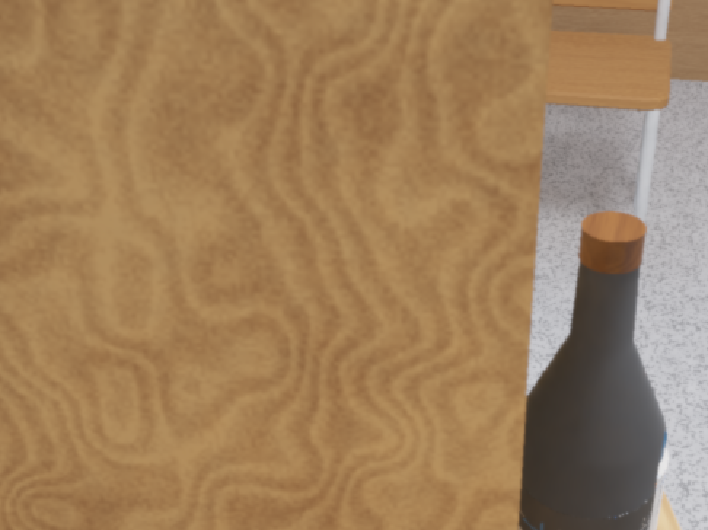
Q1. Relative to the camera, is point (x=225, y=351) farther off than point (x=603, y=484)? Reply YES or NO.
A1. NO

Q2. Say how much deeper point (x=551, y=182) sits than the bottle at pixel (x=587, y=478). Answer in a sentence.
A2. The gap is 2.369 metres.

Q3. Point (x=445, y=133) vs point (x=548, y=256): is the first one farther from the camera? Reply YES or NO.
A3. NO

Q4. How much farther off is point (x=531, y=504) than point (x=312, y=217)? Answer in a sentence.
A4. It's 0.238 metres farther away.

Q5. Estimate, in the real 3D scene, the distance from point (x=548, y=256) to point (x=551, y=182). Answer in a sentence.
A5. It's about 0.418 metres.

Q6. The bottle at pixel (x=587, y=478) and point (x=312, y=217): distance? Tell me briefly.
A6. Estimated: 0.271 metres.

